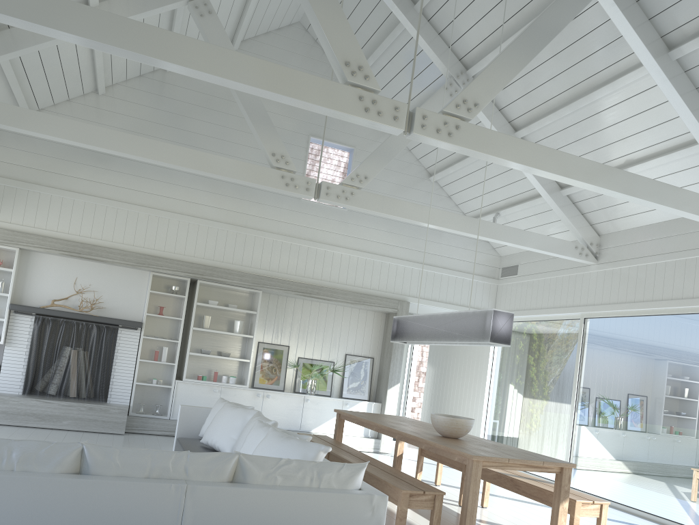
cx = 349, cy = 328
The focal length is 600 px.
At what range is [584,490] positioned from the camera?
25.6 feet

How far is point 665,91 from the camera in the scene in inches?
221

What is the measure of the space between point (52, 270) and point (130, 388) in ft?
6.09

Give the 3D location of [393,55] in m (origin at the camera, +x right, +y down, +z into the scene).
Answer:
(0.60, -3.73, 8.22)

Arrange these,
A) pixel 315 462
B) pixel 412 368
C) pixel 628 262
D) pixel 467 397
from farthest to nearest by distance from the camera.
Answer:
pixel 412 368, pixel 467 397, pixel 628 262, pixel 315 462

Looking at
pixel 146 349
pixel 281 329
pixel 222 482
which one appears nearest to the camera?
pixel 222 482

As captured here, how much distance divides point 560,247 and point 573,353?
1.54m

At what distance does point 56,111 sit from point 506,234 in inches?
239

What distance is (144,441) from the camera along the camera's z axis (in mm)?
7543

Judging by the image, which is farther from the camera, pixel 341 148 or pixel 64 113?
pixel 341 148

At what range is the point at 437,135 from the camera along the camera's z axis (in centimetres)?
466

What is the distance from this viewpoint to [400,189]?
31.7 ft

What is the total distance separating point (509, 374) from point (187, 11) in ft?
22.5

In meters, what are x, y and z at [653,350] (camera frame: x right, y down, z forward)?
(3.59, 0.26, 7.11)

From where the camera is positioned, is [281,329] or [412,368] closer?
[281,329]

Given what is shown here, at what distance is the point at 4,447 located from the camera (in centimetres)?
276

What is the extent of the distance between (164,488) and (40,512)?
0.54 m

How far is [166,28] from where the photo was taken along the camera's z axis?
7292 millimetres

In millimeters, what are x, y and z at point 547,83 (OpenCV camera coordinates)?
(2244, -2767, 6808)

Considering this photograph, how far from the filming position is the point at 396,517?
4.16m

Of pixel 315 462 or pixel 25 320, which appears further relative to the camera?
pixel 25 320

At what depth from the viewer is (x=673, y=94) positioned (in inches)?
220

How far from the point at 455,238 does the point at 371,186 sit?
1.68m
